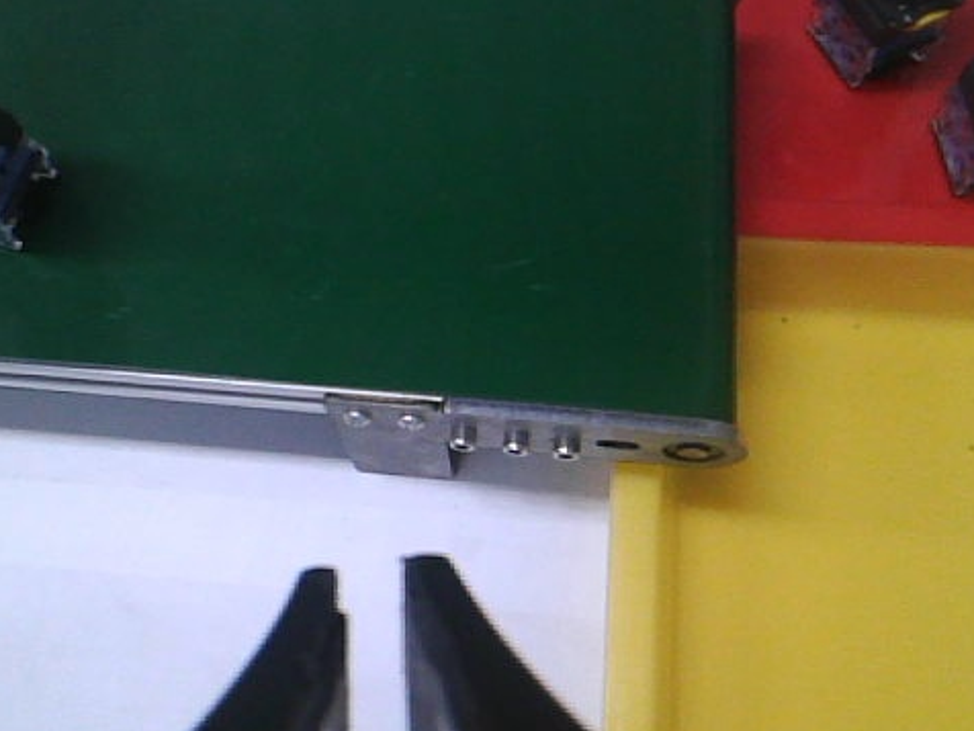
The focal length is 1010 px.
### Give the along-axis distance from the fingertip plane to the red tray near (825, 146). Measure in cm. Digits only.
27.1

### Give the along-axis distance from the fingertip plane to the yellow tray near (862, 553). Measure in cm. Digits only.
17.3

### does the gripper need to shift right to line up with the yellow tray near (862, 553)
Yep

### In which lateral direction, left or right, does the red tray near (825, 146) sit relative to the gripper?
right

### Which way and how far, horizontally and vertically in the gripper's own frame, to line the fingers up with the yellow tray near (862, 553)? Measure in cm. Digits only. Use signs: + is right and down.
(14.7, 9.1)

